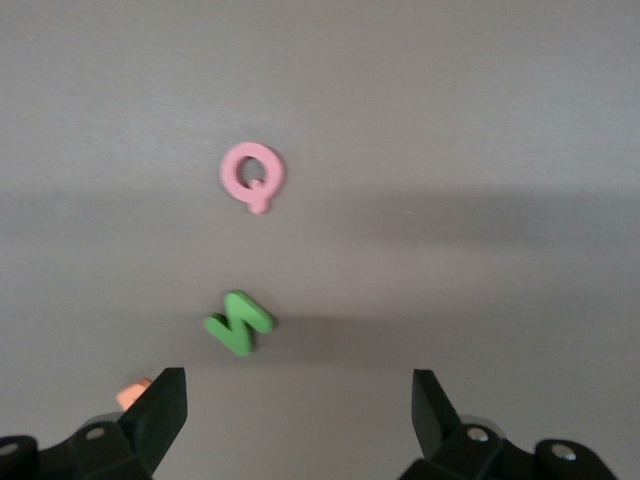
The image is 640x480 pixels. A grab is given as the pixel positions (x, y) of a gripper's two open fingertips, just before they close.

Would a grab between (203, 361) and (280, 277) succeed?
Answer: Yes

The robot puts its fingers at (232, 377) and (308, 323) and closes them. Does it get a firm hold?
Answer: No

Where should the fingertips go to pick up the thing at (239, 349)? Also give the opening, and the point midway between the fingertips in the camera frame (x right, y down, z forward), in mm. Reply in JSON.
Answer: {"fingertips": [[206, 291], [275, 349]], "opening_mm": 55, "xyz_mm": [-50, 47, 236]}

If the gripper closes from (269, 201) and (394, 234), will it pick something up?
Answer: No

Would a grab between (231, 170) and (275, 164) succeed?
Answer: No

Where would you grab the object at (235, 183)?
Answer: [[252, 124], [254, 229]]

